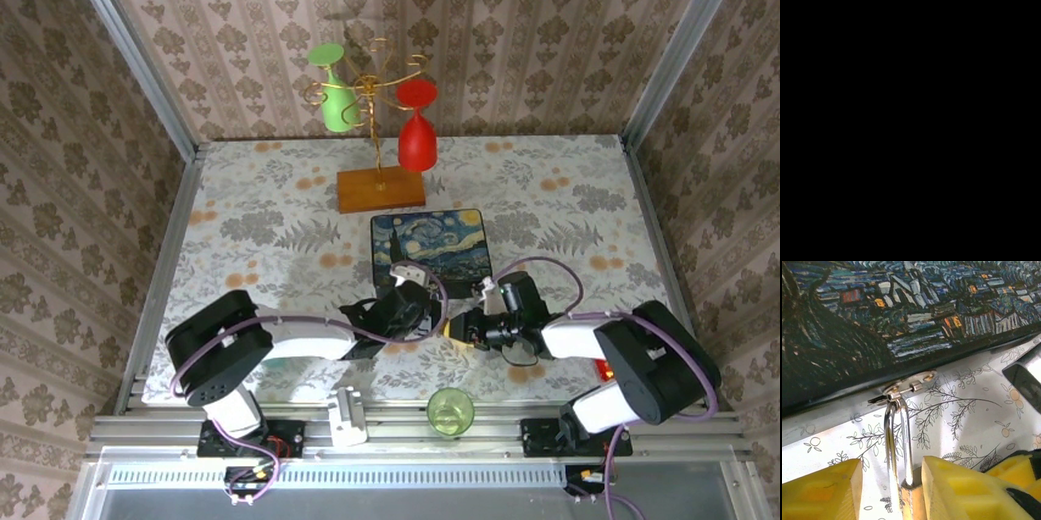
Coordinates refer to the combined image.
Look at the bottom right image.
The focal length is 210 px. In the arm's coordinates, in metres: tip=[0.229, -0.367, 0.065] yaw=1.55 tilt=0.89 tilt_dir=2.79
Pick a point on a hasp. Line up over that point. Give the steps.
Hasp: at (911, 382)
Going straight down, the gripper lands at: (864, 469)
Gap right in the image ~ -0.005 m, after correcting for the viewing angle (in raw pixels, the point is right of the landing spot)
Gap up in the image ~ 0.028 m
Image right, in the arm's axes = (cos(yaw), sin(yaw)) = (cos(1.55), sin(1.55)) = (0.021, 1.000)
Image up, in the arm's axes = (-sin(yaw), cos(yaw)) = (-1.000, 0.021)
Move = gap right * image right + gap up * image up = -0.005 * (0.021, 1.000) + 0.028 * (-1.000, 0.021) = (-0.028, -0.004) m
New position = tip + move = (0.229, -0.367) + (-0.028, -0.004) = (0.201, -0.371) m
Length of the move = sqrt((-0.028)**2 + (-0.004)**2) = 0.028 m
Already lined up (within 0.02 m)? 0.028 >= 0.02, so no
